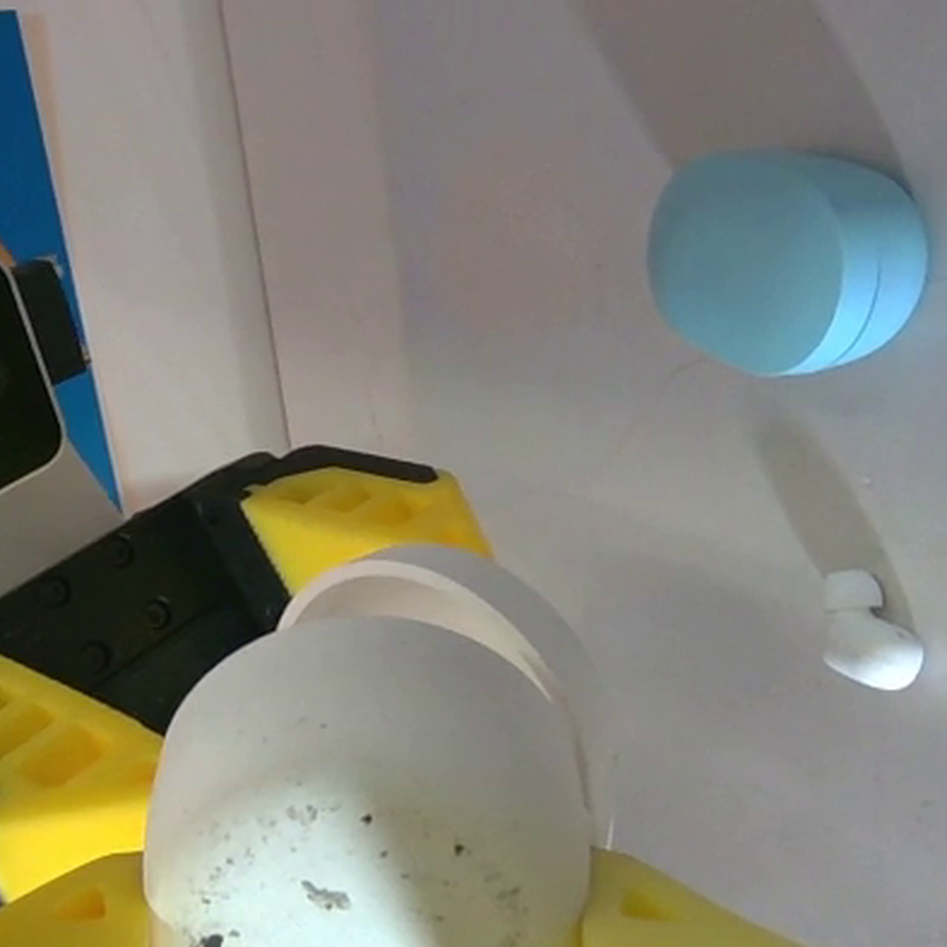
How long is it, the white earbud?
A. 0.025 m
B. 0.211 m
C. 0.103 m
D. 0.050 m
A.

